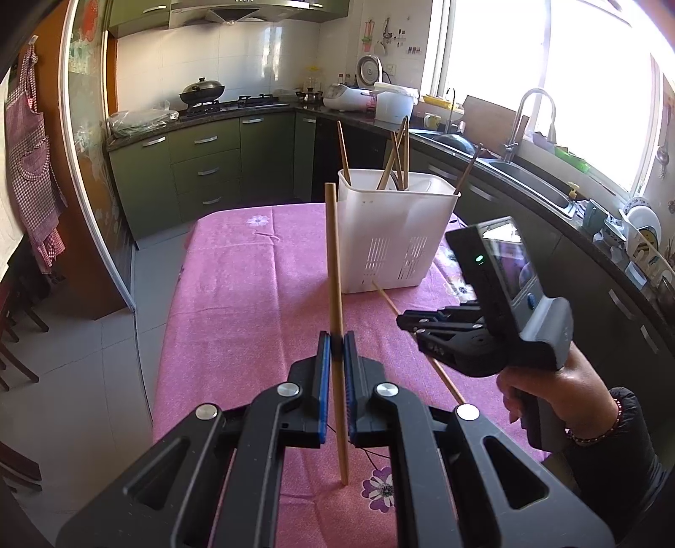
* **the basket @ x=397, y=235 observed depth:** 29.8 centimeters.
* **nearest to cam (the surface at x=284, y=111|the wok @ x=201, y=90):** The wok @ x=201, y=90.
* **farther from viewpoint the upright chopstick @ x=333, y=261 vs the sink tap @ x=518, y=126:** The sink tap.
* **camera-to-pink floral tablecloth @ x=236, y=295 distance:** 33.6 centimeters.
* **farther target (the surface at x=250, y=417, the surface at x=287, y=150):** The surface at x=287, y=150.
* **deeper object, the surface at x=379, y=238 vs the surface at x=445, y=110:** The surface at x=445, y=110.
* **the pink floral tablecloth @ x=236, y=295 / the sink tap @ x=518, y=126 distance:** 127.2 centimeters.
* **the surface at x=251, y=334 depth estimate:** 29.4 centimeters.
